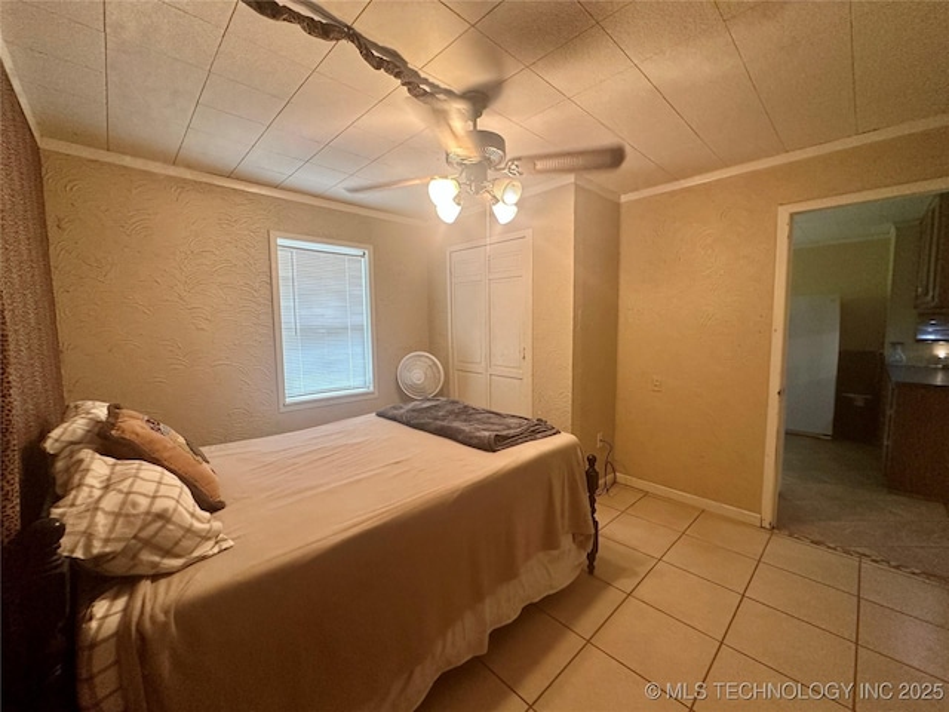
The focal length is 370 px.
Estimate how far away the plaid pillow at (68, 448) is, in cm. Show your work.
Edges: (108, 404), (54, 489)
Real span: about 33.9 cm
Span in the image = sqrt((108 - 54)^2 + (489 - 404)^2) = 101 px
Depth = focal length * real span / span in the image = 370 * 33.9 / 101 = 124.2 cm
